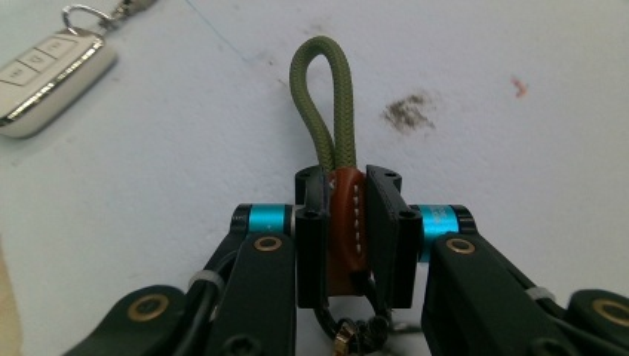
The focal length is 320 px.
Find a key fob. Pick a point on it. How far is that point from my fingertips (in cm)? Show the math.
Where the fingertips would meet: at (342, 199), depth ≈ 11.4 cm
Key fob: at (45, 73), depth ≈ 15.6 cm
Forward = object depth - fingertip depth = 15.6 - 11.4 = 4.2 cm
Right of the fingertips ≈ -14.1 cm
Down from the fingertips ≈ -5.9 cm
Total distance = √(forward² + right² + down²) = √(4.2² + (-14.1)² + (-5.9)²) = 15.9 cm
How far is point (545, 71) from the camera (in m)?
0.155
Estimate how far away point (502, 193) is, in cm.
13.0
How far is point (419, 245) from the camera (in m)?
0.079
